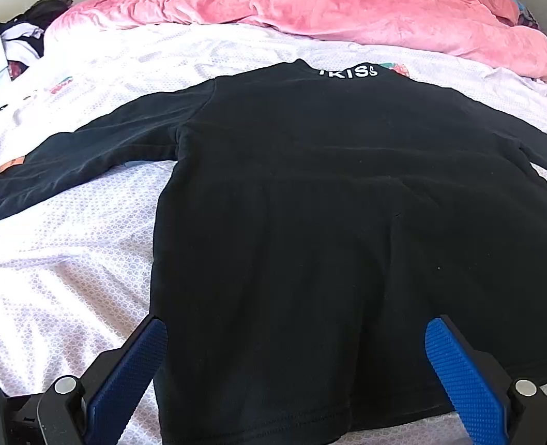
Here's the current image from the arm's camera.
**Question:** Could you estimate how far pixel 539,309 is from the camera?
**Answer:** 178 millimeters

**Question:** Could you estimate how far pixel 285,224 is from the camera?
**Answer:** 234 millimeters

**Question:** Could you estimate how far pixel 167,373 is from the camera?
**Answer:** 162 millimeters

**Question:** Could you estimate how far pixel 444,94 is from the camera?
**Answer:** 406 millimeters

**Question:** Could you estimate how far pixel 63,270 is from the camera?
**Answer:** 204 millimeters

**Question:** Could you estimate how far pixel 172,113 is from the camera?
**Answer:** 341 millimeters

